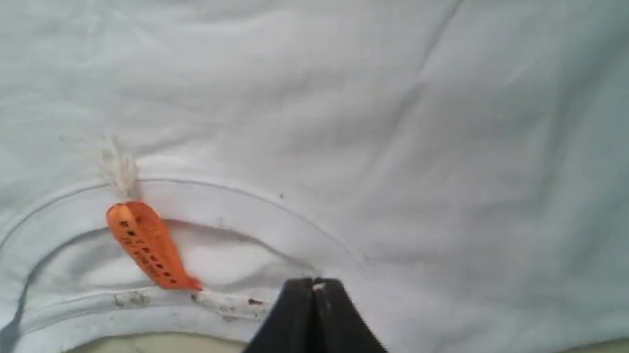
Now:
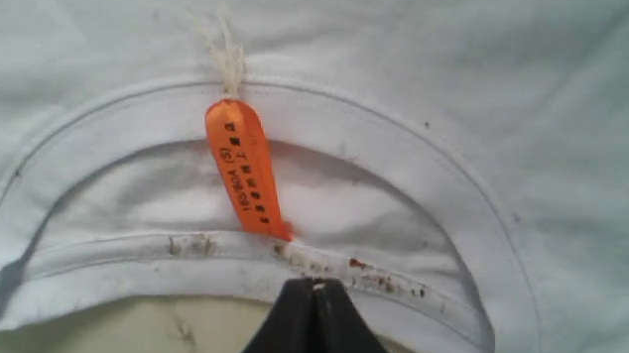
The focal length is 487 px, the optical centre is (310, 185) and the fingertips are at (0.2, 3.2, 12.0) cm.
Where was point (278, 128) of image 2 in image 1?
[170, 210]
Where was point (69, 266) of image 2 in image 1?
[50, 321]
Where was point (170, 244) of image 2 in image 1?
[115, 300]
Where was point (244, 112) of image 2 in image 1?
[134, 210]
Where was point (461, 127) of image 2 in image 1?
[308, 196]
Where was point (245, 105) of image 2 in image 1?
[136, 202]
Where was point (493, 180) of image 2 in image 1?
[341, 231]
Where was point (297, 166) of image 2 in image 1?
[195, 234]
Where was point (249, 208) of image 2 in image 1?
[158, 275]
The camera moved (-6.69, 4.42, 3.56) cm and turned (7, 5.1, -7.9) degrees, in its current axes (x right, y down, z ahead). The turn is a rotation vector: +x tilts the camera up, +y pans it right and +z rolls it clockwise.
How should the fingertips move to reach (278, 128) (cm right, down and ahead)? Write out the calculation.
Match in image 1: (170, 210)
Lens distortion: small
With the camera's turn undone = (170, 210) rotated by (-7, -5.1, 7.9) degrees = (113, 248)
Parallax in x = 113 - 278 = -165 px
Pixels from centre = 113 - 310 = -197 px
Depth = (focal length * move right - pixels from centre * move ahead) / parallax = (487 * (-6.69) - (-197) * 3.56) / (-165) = (-3258.03 - (-701.32)) / (-165) = -2556.71 / (-165) = 15.5 cm
Right of the camera = (x - centre x) * depth / focal length = (278 - 310) * 15.5 / 487 = -1.0 cm
Down from the camera = (y - centre y) * depth / focal length = (128 - 185) * 15.5 / 487 = -1.8 cm
Offset = (right, down, depth) - fingertips = (-1.0, -1.8, 15.5) - (0.2, 3.2, 12.0) = (-1.2, -5.0, 3.5) cm
Would the fingertips close on that exact spot? no
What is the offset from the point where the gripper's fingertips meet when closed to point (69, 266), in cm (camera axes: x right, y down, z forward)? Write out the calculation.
Match in image 1: (50, 321)
Lens distortion: small
With the camera's turn undone = (50, 321) rotated by (-7, -5.1, 7.9) degrees = (-43, 353)
Parallax in x = -43 - 69 = -112 px
Pixels from centre = -43 - 310 = -353 px
Depth = (focal length * move right - pixels from centre * move ahead) / parallax = (487 * (-6.69) - (-353) * 3.56) / (-112) = (-3258.03 - (-1256.68)) / (-112) = -2001.35 / (-112) = 17.9 cm
Right of the camera ≈ -8.7 cm
Down from the camera ≈ 2.9 cm
Offset = (right, down, depth) - fingertips = (-8.7, 2.9, 17.9) - (0.2, 3.2, 12.0) = (-8.9, -0.3, 5.9) cm
Would the fingertips close on that exact spot? no
